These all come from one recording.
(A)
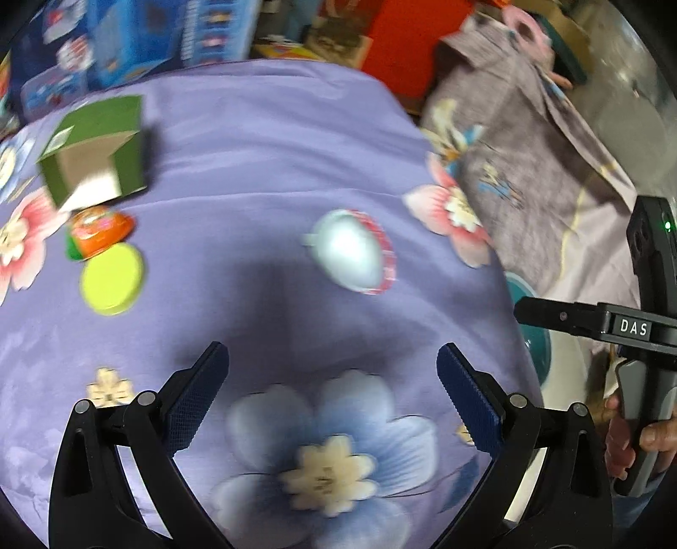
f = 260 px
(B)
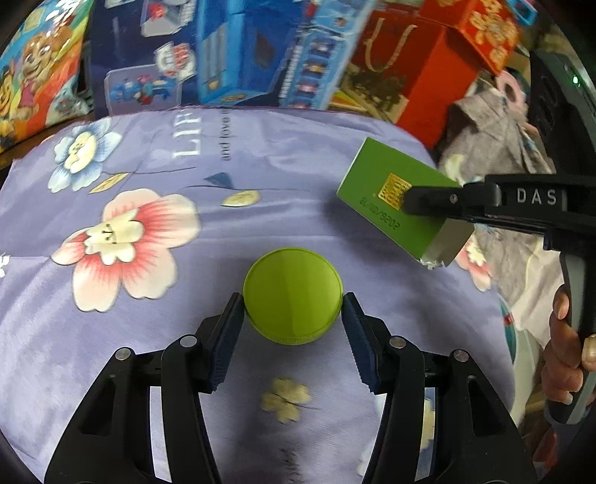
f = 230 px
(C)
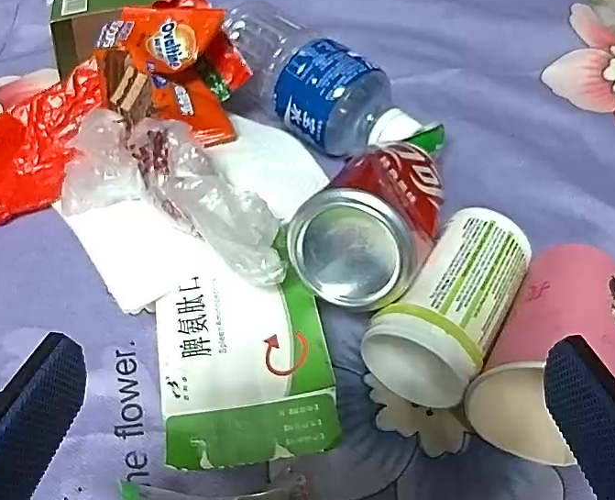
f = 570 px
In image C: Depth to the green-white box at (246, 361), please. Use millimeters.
Maybe 233 mm.
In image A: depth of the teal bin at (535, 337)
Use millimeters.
That's 408 mm.
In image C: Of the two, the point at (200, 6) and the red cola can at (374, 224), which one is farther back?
The point at (200, 6) is farther.
